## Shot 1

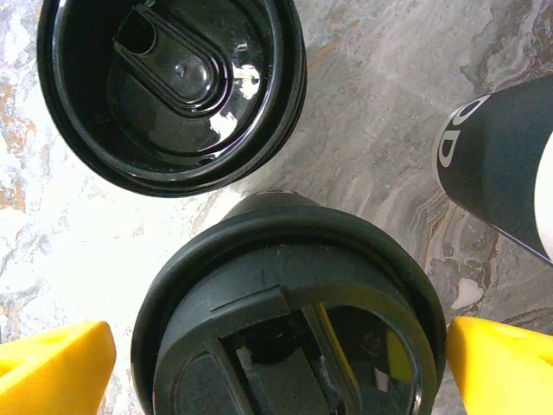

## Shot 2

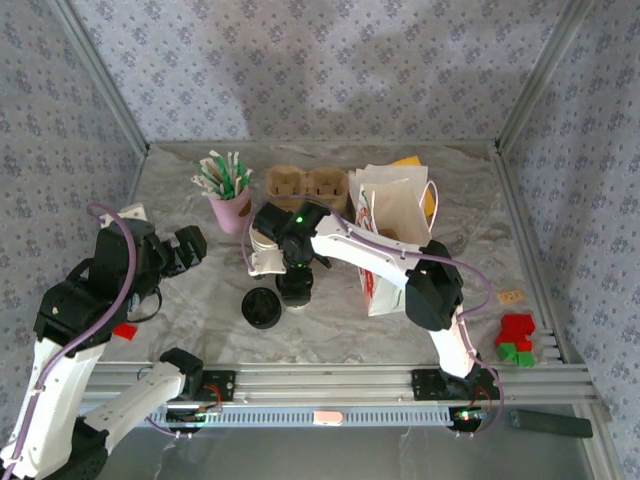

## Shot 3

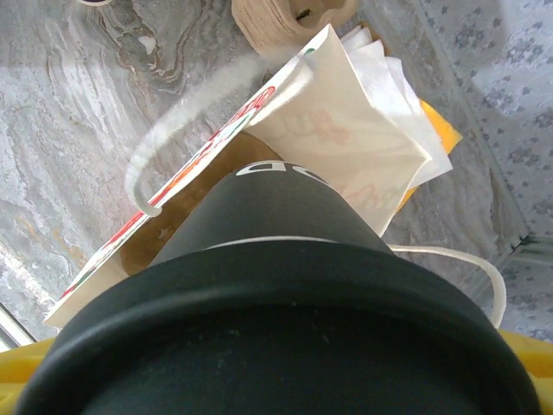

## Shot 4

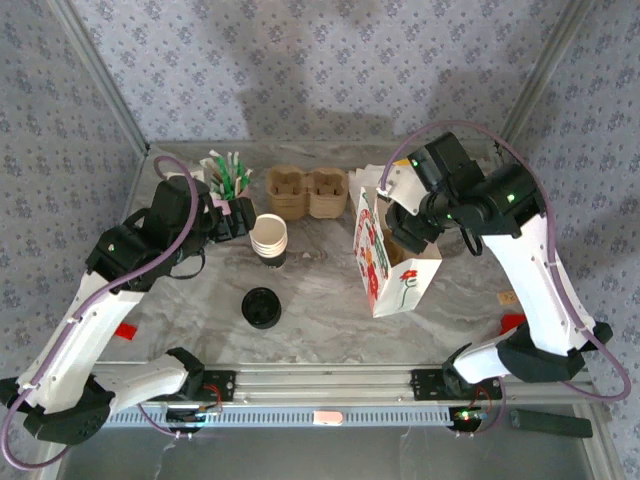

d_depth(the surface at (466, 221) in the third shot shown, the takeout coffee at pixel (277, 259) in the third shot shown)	544 mm
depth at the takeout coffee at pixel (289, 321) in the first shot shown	81 mm
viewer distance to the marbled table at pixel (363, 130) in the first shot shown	187 mm
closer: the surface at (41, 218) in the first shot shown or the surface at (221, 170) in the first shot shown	the surface at (221, 170) in the first shot shown
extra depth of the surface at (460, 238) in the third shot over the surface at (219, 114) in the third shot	152 mm
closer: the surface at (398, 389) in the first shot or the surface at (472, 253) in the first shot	the surface at (398, 389) in the first shot
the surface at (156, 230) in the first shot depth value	199 mm
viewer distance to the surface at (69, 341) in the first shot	77 mm
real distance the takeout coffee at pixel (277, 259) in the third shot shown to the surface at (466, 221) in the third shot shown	639 mm
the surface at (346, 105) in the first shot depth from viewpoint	184 mm
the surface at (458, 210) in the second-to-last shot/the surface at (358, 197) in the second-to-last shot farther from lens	the surface at (458, 210) in the second-to-last shot
